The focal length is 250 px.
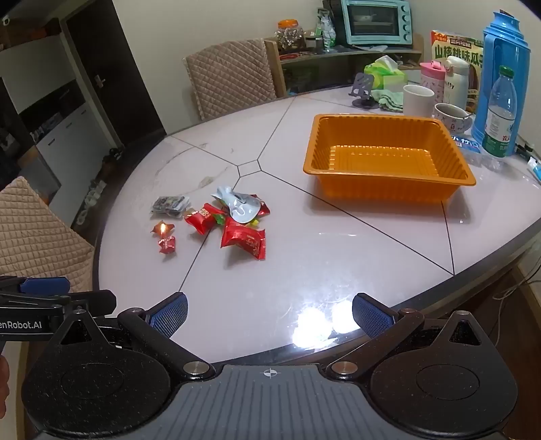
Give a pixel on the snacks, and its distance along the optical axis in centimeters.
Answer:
(233, 223), 35.6 centimeters

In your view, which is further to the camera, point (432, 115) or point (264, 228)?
point (432, 115)

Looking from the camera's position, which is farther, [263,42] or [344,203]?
[263,42]

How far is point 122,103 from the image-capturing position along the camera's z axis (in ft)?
7.967

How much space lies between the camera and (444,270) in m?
0.283

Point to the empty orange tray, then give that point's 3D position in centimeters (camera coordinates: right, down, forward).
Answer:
(389, 190), at (18.4, -6.8, 35.9)

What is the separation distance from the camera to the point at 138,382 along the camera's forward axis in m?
0.046

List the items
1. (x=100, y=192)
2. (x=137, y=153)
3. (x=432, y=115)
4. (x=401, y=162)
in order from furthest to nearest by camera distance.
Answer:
1. (x=137, y=153)
2. (x=100, y=192)
3. (x=432, y=115)
4. (x=401, y=162)

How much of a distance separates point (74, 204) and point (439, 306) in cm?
268.1

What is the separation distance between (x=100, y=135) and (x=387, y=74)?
317.9 centimetres

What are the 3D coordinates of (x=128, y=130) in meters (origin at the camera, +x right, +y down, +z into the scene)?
(-1.844, -1.339, 2.711)

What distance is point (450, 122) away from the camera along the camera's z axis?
0.413 meters

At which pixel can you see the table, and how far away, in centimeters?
(338, 257), 33.6 centimeters

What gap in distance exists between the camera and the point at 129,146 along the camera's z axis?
2.777 meters

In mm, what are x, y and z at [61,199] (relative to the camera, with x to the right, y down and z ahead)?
(-1912, -314, 1717)

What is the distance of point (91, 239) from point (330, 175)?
2.052m

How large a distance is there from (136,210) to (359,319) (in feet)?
1.761

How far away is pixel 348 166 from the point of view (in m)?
0.452

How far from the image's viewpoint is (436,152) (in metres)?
0.403

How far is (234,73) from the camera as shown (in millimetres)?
1133
